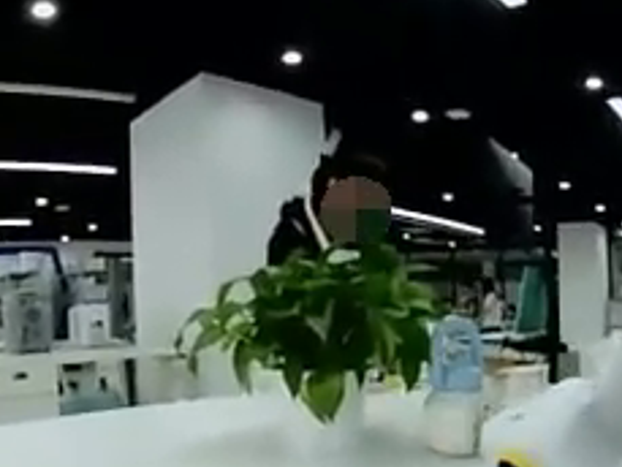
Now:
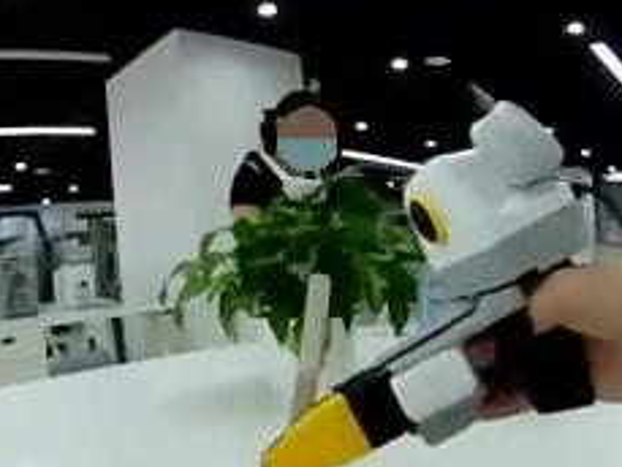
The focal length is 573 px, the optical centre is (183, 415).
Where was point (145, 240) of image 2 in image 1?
[160, 283]
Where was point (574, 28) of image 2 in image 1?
[592, 83]
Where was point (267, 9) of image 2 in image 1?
[291, 57]
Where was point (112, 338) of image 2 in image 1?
[124, 379]
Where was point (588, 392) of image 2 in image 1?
moved
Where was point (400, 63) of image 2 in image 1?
[421, 116]
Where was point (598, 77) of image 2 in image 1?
[615, 131]
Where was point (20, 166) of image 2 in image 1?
[41, 202]
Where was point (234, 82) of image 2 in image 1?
[258, 130]
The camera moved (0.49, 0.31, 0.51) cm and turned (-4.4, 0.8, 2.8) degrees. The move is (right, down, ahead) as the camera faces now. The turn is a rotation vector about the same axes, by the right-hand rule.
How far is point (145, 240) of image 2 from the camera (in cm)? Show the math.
Match in image 1: (160, 283)
Lens distortion: too large to triangulate
Depth ~ 352.2 cm
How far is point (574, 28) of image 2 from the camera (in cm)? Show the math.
Match in image 1: (592, 83)
Lens distortion: too large to triangulate
Depth ~ 240.9 cm
